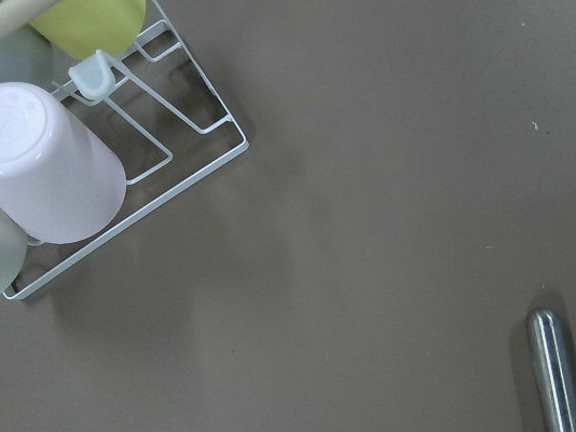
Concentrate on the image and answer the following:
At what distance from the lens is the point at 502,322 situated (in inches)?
14.61

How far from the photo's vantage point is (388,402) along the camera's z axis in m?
0.37

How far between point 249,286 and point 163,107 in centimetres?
16.8

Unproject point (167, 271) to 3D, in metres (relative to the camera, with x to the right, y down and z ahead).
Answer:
(-0.096, 0.045, 0.406)

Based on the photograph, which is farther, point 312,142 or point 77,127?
point 312,142

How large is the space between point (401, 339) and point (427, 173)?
132 millimetres

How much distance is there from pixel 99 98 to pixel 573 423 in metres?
0.37

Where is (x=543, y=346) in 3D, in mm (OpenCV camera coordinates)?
(183, 93, 351)

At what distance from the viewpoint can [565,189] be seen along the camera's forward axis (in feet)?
1.26

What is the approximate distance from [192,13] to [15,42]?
17.0 cm

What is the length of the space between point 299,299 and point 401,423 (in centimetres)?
11.9

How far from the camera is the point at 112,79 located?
0.865 ft

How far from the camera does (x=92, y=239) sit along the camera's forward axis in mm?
415

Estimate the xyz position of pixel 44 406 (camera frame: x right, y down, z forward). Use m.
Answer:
(-0.191, 0.150, 0.396)

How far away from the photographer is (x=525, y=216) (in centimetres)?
38.3

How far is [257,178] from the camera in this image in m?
0.41

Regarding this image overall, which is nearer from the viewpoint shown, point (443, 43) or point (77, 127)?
point (77, 127)

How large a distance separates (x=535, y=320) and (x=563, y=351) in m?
0.03

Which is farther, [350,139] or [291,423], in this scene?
[350,139]

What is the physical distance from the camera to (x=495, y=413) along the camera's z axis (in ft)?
1.18

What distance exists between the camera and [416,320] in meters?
0.38

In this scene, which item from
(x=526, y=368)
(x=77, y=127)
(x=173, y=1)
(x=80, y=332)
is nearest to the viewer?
(x=77, y=127)

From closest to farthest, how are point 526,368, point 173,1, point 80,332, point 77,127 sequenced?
point 77,127, point 526,368, point 80,332, point 173,1
